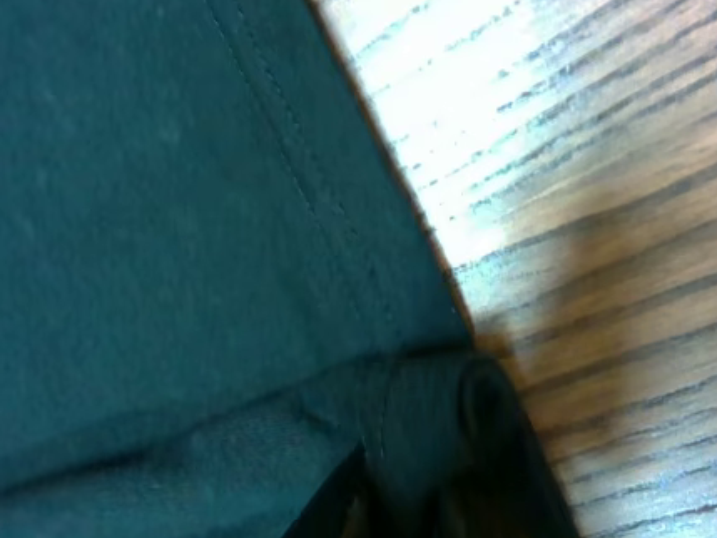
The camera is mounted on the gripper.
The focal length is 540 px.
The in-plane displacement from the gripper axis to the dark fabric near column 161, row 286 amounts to 5.3 centimeters left and 2.2 centimeters up.
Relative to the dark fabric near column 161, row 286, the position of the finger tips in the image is lower.
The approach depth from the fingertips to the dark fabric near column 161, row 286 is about 3.4 centimeters.
